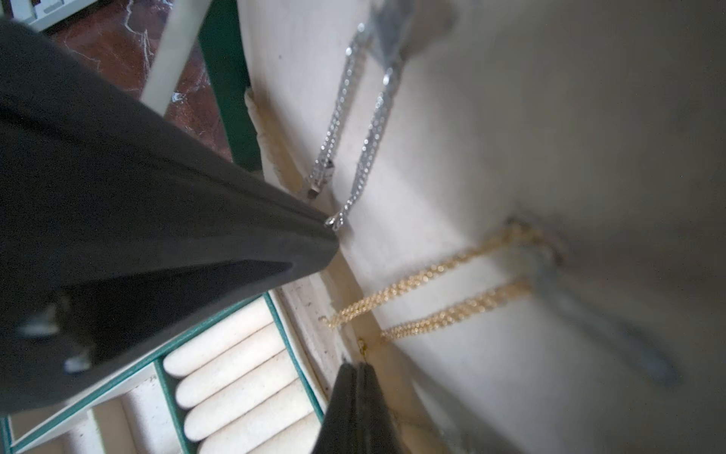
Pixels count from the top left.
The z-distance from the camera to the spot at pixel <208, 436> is 0.145 m.
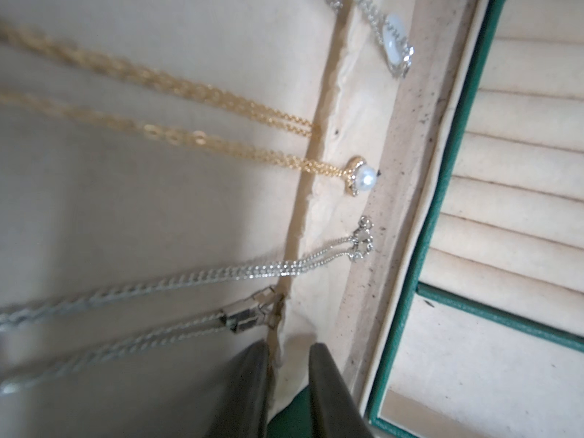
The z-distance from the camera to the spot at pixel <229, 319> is 0.075 m.
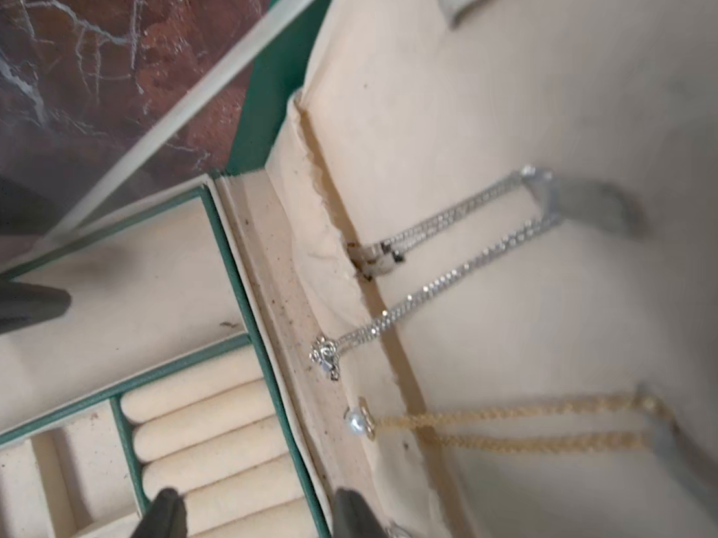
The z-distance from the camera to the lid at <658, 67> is 0.072 m.
